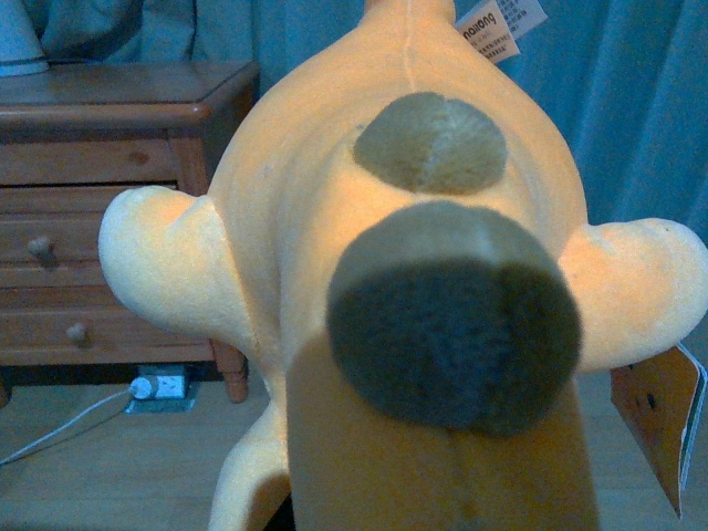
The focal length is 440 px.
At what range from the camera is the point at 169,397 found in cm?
81.0

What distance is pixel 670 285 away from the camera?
113mm

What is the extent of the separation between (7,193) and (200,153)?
268 millimetres

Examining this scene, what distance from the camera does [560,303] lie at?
0.051 m

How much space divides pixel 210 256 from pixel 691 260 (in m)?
0.125

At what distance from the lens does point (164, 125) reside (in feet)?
1.660

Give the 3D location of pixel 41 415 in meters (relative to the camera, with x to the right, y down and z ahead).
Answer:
(-0.551, 0.256, 0.769)

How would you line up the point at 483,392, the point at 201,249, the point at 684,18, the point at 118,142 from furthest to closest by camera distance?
the point at 684,18 > the point at 118,142 > the point at 201,249 > the point at 483,392

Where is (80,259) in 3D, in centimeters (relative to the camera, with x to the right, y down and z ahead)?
(-38.4, -1.5, 61.3)

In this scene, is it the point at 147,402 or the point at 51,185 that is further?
the point at 147,402

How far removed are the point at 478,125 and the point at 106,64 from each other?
0.871 metres

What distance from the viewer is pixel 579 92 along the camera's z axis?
2.668 ft

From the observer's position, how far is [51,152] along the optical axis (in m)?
0.533

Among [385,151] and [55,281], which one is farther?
[55,281]

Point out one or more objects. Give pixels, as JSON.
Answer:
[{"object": "yellow-orange plush animal", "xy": [333, 221]}]

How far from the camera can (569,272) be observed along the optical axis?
11.3 centimetres

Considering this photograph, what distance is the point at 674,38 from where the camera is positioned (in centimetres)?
76.2
